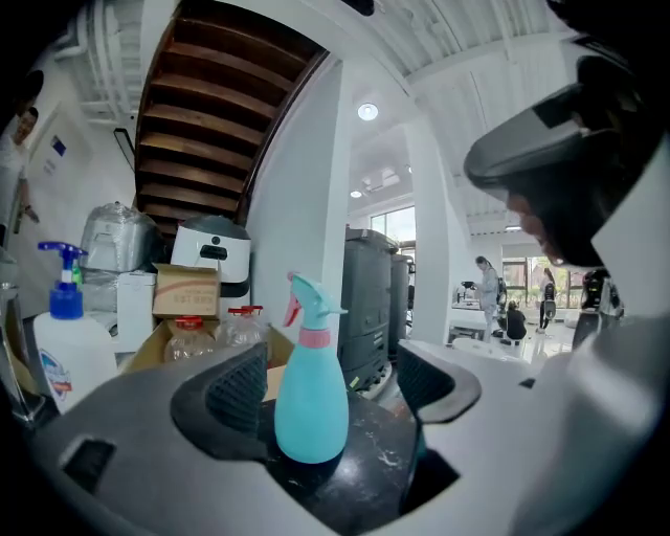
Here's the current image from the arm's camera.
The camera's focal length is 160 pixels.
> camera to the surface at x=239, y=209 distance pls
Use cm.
Looks like 162.7 centimetres.
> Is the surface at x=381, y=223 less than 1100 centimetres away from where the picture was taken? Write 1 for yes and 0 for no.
1
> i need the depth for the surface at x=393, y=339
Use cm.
About 128.8 centimetres.
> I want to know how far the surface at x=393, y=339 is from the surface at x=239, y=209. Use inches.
It's about 84.1 inches.
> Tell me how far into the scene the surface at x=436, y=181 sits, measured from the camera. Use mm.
It's about 987 millimetres away.
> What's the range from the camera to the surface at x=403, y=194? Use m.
Around 6.145 metres.
